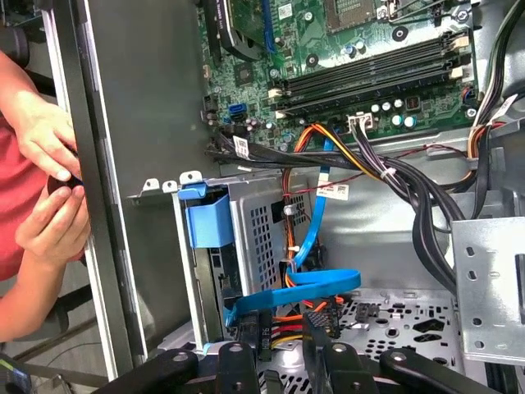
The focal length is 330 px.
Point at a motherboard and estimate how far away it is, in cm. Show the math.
Position in the image: (290, 65)
Edges: (204, 75), (475, 75)
Apparent span = 475 - 204 = 271 px
True span ≈ 24.7 cm
Depth = focal length · true span / apparent span = 330 · 24.7 / 271 = 30.1 cm
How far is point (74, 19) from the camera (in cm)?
21.0
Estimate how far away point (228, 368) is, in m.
0.101
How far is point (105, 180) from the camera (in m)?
0.218
